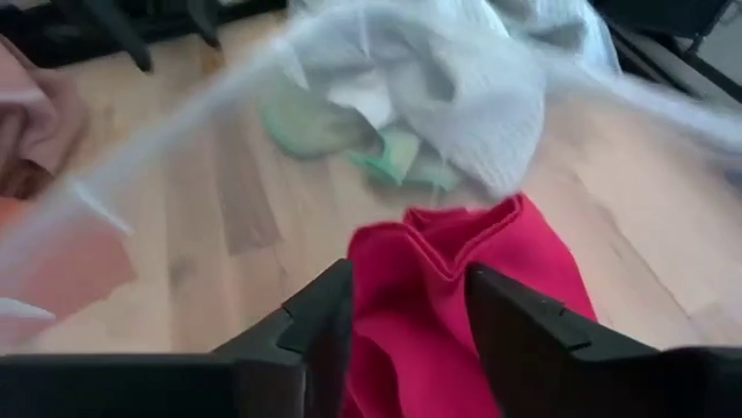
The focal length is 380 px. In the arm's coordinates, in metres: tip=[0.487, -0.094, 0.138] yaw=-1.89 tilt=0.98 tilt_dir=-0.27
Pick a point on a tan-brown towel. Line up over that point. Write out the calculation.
Tan-brown towel: pixel (42, 106)
Where the gripper would land: (412, 380)
Offset right in the image ≈ -0.287 m
Offset up in the image ≈ 0.195 m
Image right, in the arm's axes = (cos(yaw), sin(yaw)) = (cos(-1.89), sin(-1.89)) = (-0.314, -0.949)
Image up, in the arm's axes = (-sin(yaw), cos(yaw)) = (0.949, -0.314)
Move = offset right × image right + offset up × image up = -0.287 × (-0.314, -0.949) + 0.195 × (0.949, -0.314) = (0.275, 0.211) m
Target = tip + move = (0.487, -0.094) + (0.275, 0.211) = (0.762, 0.117) m
Distance to move = √(0.275² + 0.211²) = 0.347 m
Lined up before the move (within 0.02 m)? 0.347 ≥ 0.02, so no
